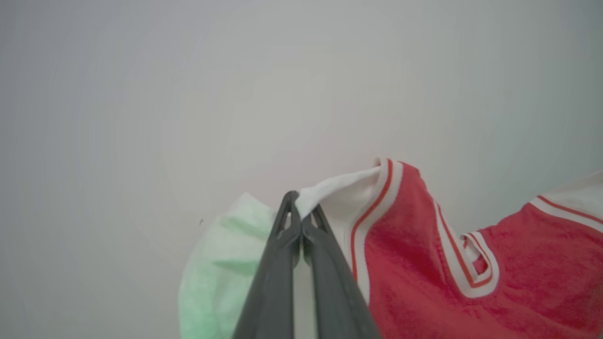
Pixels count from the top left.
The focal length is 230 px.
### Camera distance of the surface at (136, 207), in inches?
Maybe 10.2 inches.

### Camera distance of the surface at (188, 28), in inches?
Maybe 9.4 inches.

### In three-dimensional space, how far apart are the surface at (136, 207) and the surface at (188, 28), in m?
Around 0.206 metres.

